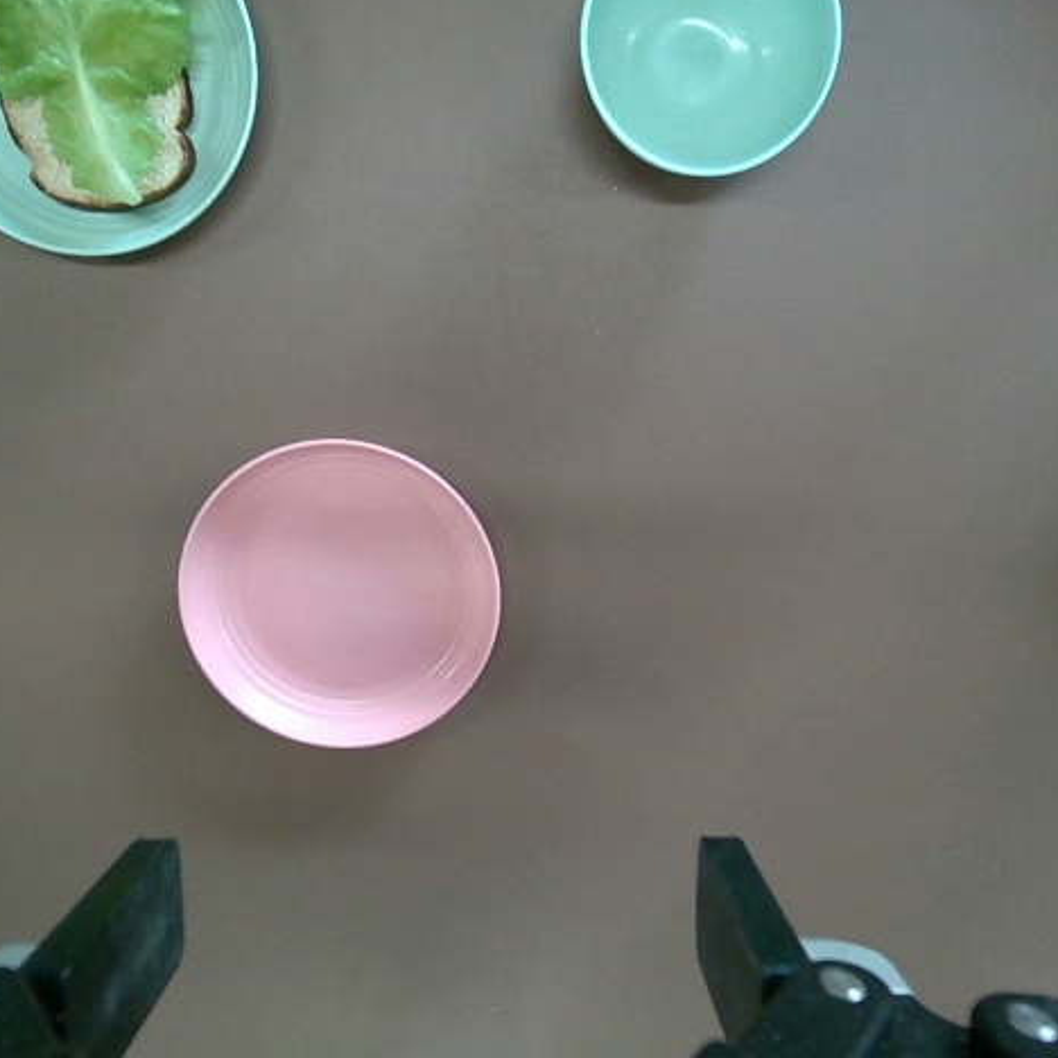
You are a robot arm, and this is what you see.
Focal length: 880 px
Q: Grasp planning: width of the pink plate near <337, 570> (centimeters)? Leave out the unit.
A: 19.7
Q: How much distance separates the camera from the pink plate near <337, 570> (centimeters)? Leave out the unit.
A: 55.9
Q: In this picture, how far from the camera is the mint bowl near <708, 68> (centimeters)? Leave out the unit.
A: 48.7
